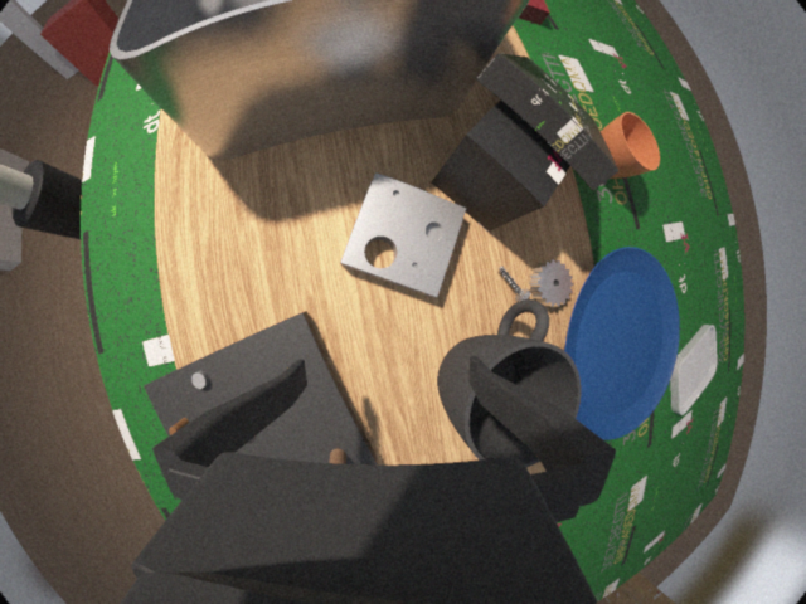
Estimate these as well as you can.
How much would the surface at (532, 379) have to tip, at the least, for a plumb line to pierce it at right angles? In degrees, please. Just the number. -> 84
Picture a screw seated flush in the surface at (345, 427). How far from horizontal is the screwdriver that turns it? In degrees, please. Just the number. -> 90
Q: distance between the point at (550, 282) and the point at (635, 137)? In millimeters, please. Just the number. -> 212
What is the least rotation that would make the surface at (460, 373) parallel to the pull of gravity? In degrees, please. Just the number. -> 2
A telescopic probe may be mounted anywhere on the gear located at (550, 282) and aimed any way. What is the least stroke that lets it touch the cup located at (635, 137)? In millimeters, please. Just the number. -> 126
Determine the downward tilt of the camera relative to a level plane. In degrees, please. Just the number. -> 81
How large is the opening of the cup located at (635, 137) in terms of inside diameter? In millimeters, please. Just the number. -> 63
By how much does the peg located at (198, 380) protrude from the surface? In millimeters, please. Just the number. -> 7
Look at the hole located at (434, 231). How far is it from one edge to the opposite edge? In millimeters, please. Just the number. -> 15
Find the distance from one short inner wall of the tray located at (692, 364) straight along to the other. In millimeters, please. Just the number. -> 140
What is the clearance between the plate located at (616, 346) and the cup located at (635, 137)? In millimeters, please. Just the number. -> 78
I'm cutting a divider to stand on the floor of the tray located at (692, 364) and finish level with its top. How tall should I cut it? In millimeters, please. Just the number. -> 13
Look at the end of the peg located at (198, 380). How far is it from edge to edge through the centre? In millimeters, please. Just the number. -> 13
